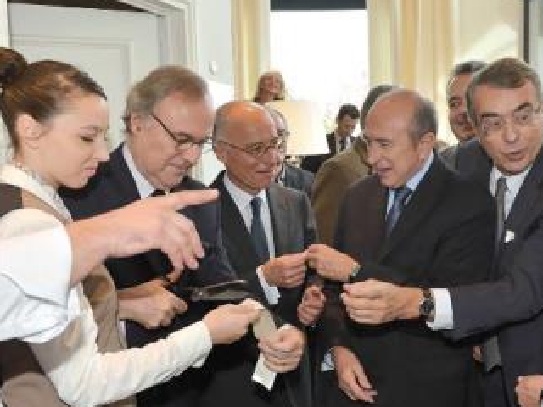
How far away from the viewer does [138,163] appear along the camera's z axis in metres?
2.41

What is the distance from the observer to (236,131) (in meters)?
2.79

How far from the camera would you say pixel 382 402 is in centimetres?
232

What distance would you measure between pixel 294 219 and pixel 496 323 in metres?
0.98

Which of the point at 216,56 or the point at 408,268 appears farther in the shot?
the point at 216,56

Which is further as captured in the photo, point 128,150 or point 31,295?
point 128,150

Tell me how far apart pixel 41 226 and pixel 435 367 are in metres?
1.35

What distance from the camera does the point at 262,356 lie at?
2221 millimetres

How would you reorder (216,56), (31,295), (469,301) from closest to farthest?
(31,295) → (469,301) → (216,56)

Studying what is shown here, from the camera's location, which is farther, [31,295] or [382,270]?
[382,270]

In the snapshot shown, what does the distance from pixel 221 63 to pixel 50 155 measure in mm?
3526

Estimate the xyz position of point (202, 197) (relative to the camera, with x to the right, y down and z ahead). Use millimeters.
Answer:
(-109, -9, 1227)

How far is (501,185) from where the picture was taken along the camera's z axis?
2.53 meters

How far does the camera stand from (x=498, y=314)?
2202mm

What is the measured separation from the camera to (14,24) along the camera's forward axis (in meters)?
3.72

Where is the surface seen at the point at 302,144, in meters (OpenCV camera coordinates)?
(0.22, -0.40, 5.31)

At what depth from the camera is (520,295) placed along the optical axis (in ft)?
7.28

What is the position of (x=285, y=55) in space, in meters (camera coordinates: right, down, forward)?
(0.15, -1.50, 7.80)

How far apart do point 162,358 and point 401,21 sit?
595 centimetres

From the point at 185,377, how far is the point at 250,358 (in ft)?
0.79

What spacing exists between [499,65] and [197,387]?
144 cm

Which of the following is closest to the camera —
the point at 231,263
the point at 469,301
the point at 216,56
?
the point at 469,301

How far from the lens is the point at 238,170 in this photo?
9.11 ft
